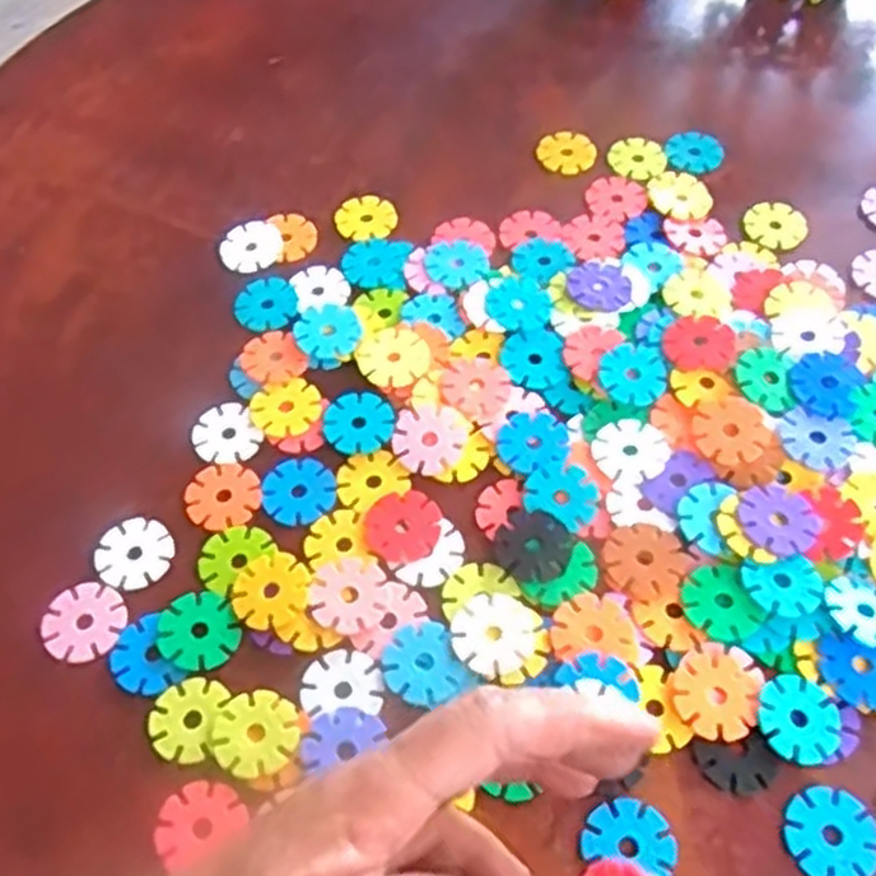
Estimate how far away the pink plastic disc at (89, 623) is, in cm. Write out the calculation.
Edges: (39, 623), (127, 623)
Physical span ≈ 3.5 cm
Span in the image = 127 - 39 = 88 px
Focal length ≈ 930 px
Depth = focal length · physical span / span in the image = 930 · 3.5 / 88 = 37.0 cm
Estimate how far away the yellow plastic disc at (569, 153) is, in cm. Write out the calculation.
Edges: (534, 153), (597, 153)
Physical span ≈ 3.5 cm
Span in the image = 597 - 534 = 63 px
Depth = focal length · physical span / span in the image = 930 · 3.5 / 63 = 51.7 cm
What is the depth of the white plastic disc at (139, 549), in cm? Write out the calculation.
Edges: (93, 554), (175, 554)
Physical span ≈ 3.5 cm
Span in the image = 175 - 93 = 82 px
Depth = focal length · physical span / span in the image = 930 · 3.5 / 82 = 39.7 cm
